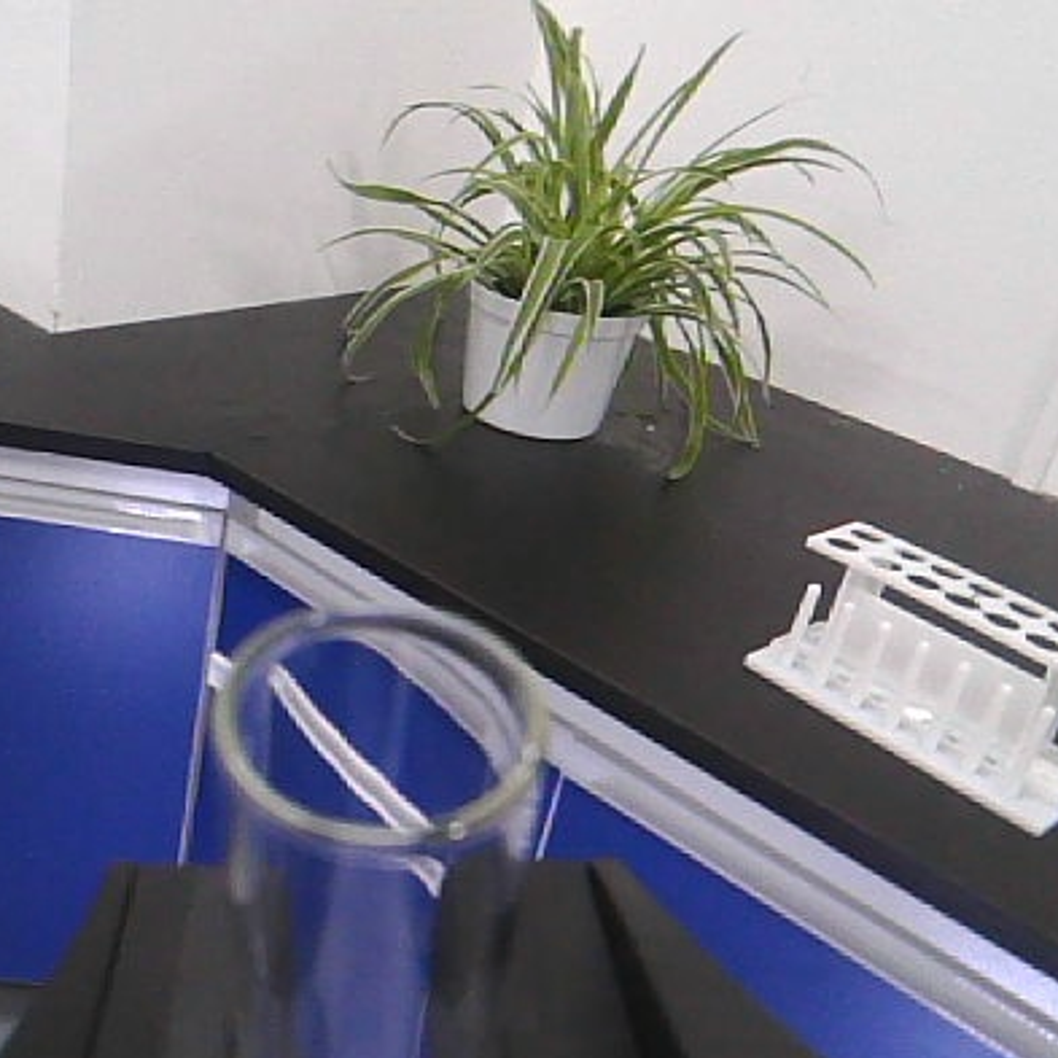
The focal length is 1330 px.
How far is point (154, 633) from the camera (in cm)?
126.1
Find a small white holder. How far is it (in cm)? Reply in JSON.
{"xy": [975, 720], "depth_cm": 88.3}
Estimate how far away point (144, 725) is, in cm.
131.5
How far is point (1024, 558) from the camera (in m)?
1.21
